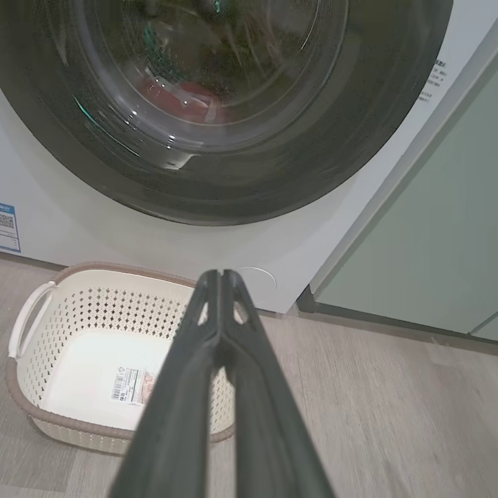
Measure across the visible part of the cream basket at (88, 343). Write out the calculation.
Physical size ≈ 23.3 cm
Endpoints: (50, 436), (120, 266)
Size in the image = √((120 − 50)² + (436 − 266)²) = 184 px
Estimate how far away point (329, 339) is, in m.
0.74
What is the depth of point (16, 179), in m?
0.51
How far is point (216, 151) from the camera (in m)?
0.47
